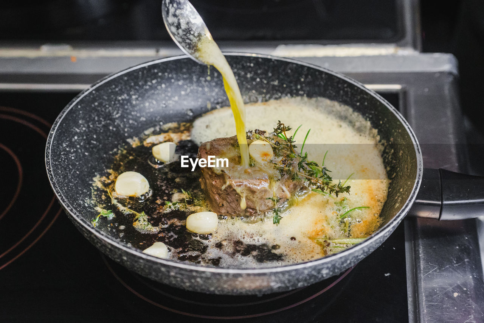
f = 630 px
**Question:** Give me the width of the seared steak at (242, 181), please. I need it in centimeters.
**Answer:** roughly 7.5 cm

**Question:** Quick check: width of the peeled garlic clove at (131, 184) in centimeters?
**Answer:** roughly 1.9 cm

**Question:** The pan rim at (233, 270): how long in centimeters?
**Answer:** roughly 24.6 cm

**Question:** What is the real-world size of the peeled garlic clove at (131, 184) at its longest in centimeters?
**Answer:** roughly 2.8 cm

